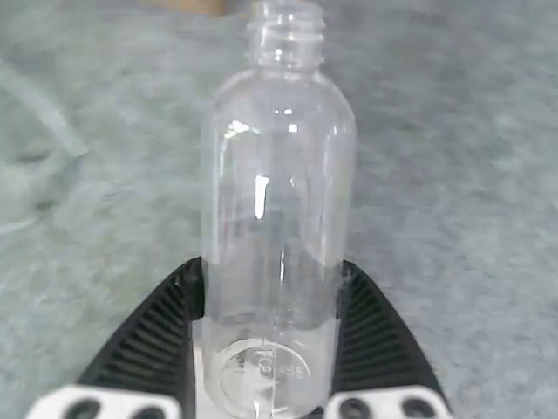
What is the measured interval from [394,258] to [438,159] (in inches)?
2.47

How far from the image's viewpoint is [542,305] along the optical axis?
240mm

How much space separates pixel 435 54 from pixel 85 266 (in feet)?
0.751

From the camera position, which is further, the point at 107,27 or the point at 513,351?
the point at 513,351

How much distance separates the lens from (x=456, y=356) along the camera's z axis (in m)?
0.245

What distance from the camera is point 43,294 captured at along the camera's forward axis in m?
0.231

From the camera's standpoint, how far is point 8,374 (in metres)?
0.239

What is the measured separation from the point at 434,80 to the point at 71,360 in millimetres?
266

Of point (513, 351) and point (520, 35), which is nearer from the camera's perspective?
point (520, 35)

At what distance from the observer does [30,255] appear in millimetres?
228

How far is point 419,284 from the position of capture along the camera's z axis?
0.236m

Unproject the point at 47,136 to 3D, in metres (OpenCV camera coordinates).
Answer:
(-0.131, -0.040, 0.216)

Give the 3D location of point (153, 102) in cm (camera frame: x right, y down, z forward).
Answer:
(-7.3, -5.8, 21.4)

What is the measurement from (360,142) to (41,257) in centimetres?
19.5

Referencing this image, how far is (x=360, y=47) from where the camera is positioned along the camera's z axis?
0.211 m

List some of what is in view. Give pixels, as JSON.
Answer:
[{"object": "clear bottle", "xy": [277, 201]}]

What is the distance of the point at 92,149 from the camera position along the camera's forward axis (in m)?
0.218
